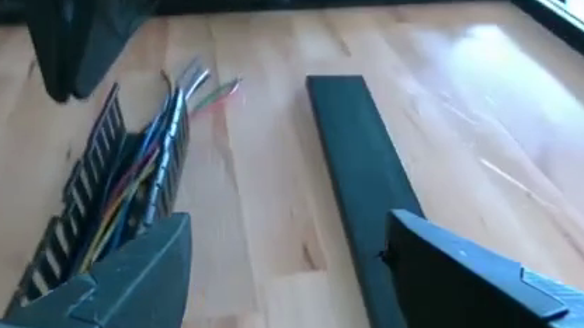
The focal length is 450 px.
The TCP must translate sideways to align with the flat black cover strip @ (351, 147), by 2.5 inches to the right.
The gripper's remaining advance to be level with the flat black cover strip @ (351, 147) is 8.8 inches.
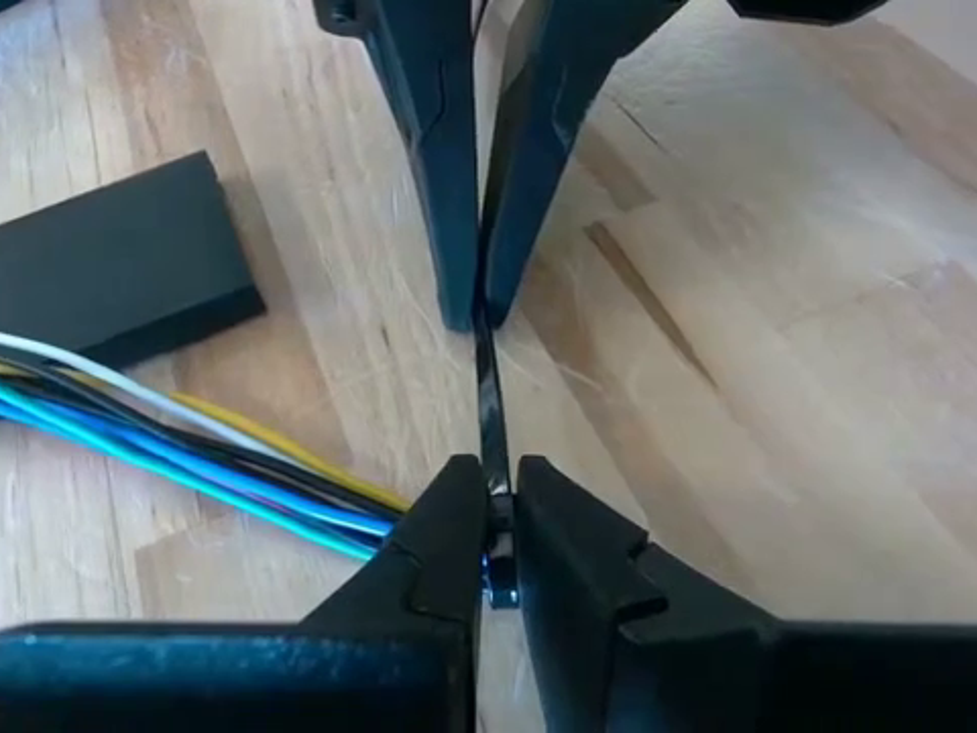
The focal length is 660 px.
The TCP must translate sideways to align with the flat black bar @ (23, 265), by 4.1 inches to the left.
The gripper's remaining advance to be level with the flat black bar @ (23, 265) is 2.0 inches.
